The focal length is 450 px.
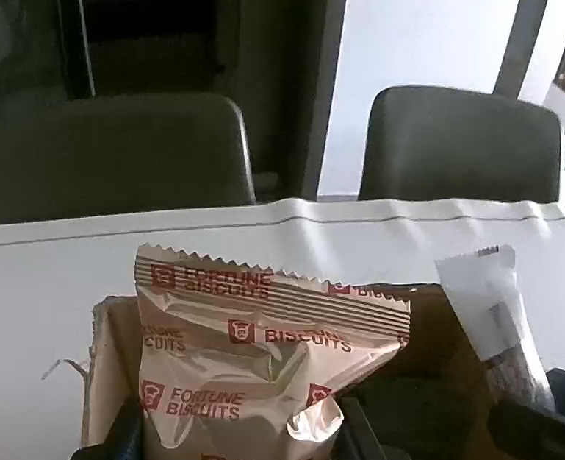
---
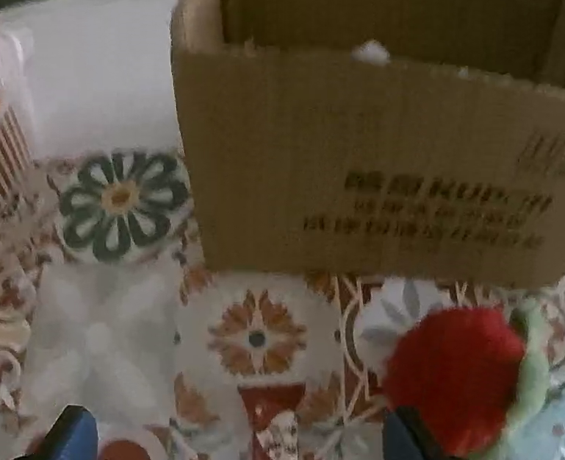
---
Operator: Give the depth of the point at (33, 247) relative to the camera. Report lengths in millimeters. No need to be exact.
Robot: 272 mm.
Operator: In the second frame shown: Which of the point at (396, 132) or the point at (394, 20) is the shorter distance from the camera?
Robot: The point at (396, 132).
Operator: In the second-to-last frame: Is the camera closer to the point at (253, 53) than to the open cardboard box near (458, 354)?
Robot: No.
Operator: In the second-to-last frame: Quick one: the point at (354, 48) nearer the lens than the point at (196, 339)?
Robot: No.
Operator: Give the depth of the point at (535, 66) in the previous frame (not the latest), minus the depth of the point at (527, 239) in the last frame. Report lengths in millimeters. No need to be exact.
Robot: 2242 mm.
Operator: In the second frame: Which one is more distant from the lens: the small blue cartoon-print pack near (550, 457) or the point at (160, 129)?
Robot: The point at (160, 129).
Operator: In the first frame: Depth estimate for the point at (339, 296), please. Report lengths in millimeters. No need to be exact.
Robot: 103 mm.
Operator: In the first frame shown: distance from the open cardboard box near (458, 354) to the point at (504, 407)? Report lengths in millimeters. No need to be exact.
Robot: 177 mm.
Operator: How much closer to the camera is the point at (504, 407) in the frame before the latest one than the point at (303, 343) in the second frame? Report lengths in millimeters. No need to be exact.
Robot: 123 mm.
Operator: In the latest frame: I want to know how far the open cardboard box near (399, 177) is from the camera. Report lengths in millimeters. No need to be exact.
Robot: 186 mm.
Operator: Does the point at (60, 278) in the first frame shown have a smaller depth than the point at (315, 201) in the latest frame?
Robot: No.
